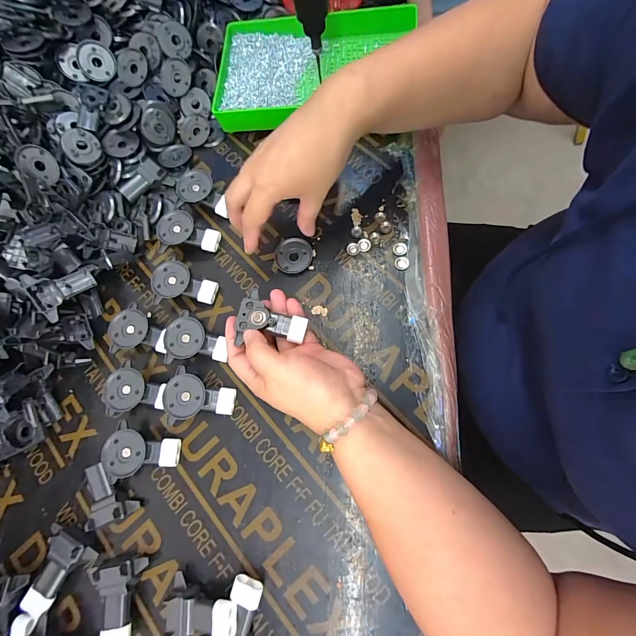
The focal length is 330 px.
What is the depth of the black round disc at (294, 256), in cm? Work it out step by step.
Edge pixels: (275, 256), (313, 256)
Physical size ≈ 4.5 cm
Size in pixels = 313 − 275 = 38 px
Depth = focal length × physical size ÷ size in pixels = 330 × 4.5 ÷ 38 = 39.1 cm
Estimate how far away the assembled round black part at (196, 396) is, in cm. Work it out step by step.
Edge pixels: (162, 394), (236, 394)
Physical size ≈ 7.7 cm
Size in pixels = 236 − 162 = 74 px
Depth = focal length × physical size ÷ size in pixels = 330 × 7.7 ÷ 74 = 34.3 cm
